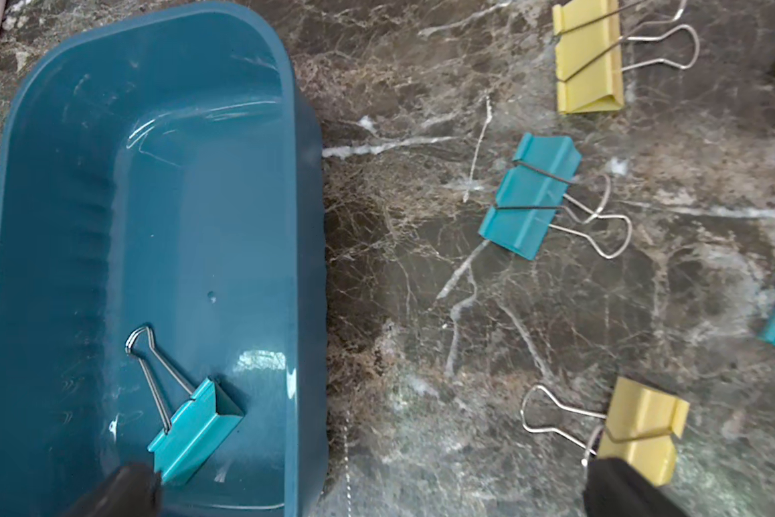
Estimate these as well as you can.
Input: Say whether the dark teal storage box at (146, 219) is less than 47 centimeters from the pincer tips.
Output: Yes.
